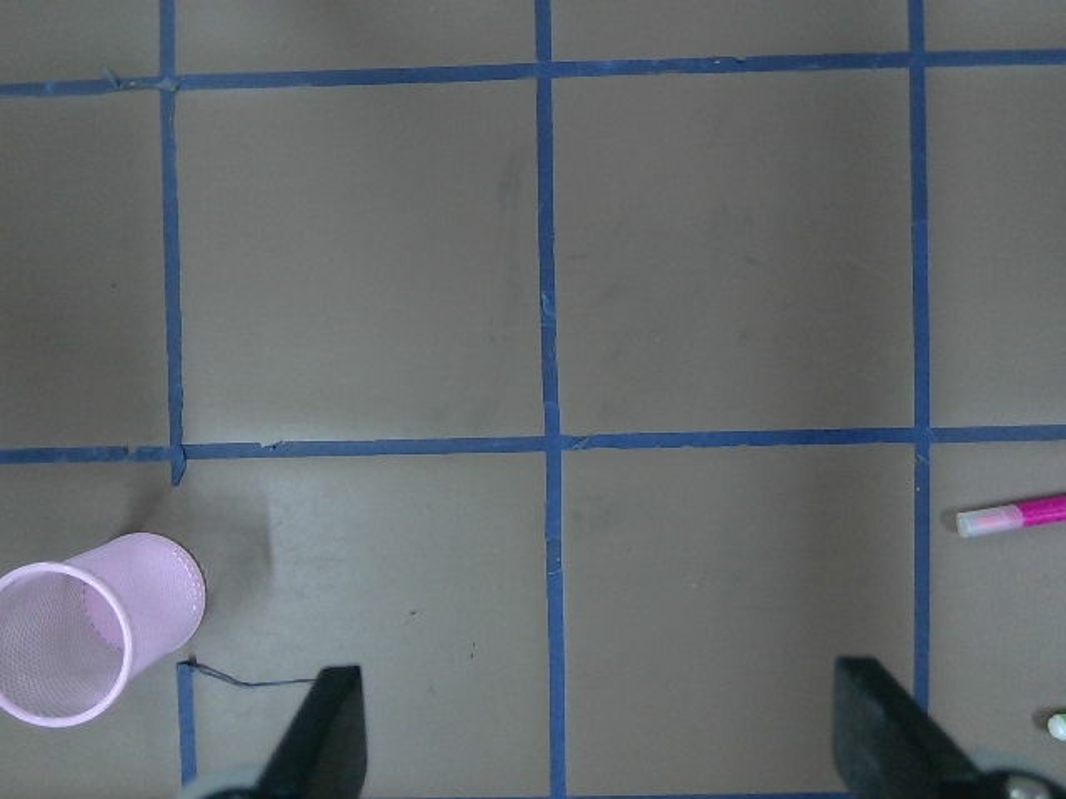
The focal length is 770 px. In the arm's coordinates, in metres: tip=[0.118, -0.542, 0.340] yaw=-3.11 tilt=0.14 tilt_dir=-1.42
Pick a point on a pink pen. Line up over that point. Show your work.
Pink pen: pixel (1035, 511)
Spot straight below the gripper: (566, 502)
Gap right in the picture ≈ 0.296 m
Gap up in the picture ≈ -0.011 m
Picture right, in the arm's axes = (cos(yaw), sin(yaw)) = (cos(-3.11), sin(-3.11)) = (-1.000, -0.032)
Picture up, in the arm's axes = (-sin(yaw), cos(yaw)) = (0.032, -1.000)
Move = gap right * picture right + gap up * picture up = 0.296 * (-1.000, -0.032) + (-0.011) * (0.032, -1.000) = (-0.296, 0.002) m
Goal = tip + move = (0.118, -0.542) + (-0.296, 0.002) = (-0.178, -0.540) m
Distance to move = sqrt((-0.296)^2 + 0.002^2) = 0.296 m
Lined up to begin with (within 0.02 m)? 0.296 >= 0.02, so no
